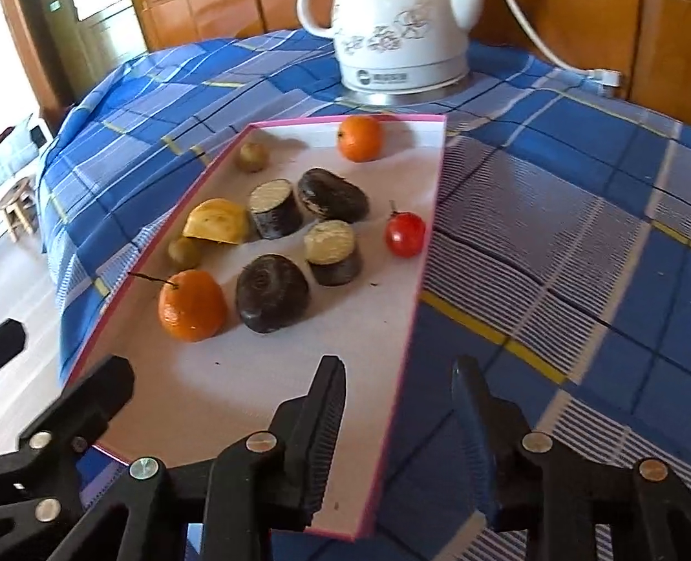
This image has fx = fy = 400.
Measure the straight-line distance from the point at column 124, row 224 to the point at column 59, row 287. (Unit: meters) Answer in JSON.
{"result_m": 0.097}

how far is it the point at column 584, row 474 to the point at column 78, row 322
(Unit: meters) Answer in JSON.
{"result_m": 0.341}

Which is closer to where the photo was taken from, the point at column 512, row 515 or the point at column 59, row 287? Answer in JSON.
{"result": "point at column 512, row 515"}

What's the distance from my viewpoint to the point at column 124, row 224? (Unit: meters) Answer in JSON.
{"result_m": 0.318}

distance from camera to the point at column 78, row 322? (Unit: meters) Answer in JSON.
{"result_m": 0.274}

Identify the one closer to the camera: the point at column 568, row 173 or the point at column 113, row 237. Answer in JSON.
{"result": "point at column 568, row 173"}

